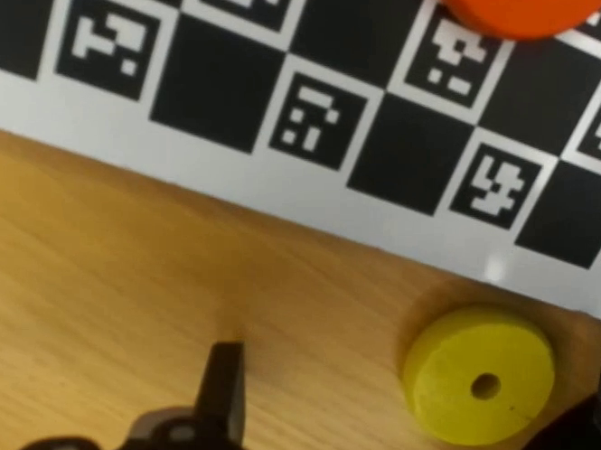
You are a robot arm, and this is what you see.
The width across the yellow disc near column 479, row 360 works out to 0.036 m.
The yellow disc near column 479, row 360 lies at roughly 0.157 m from the camera.
